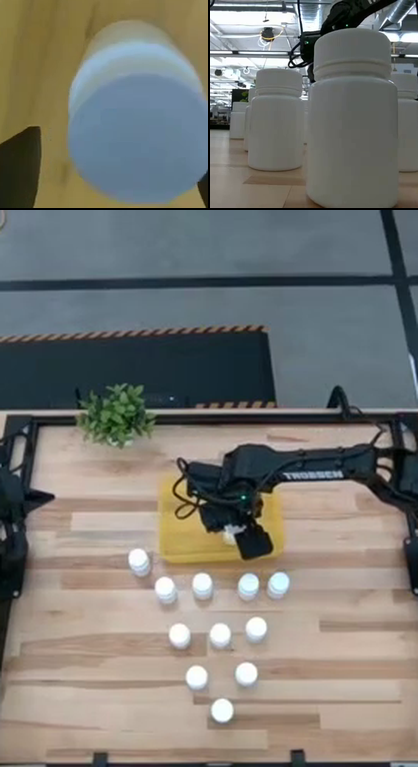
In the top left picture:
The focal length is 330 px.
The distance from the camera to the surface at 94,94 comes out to 76 millimeters.
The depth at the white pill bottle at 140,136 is 78 millimeters.
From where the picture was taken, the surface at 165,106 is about 76 millimeters away.
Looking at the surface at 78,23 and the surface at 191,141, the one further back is the surface at 78,23.
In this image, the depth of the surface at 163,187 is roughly 83 millimeters.
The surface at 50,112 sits 155 millimeters from the camera.
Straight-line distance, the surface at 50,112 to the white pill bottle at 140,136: 84 millimeters.
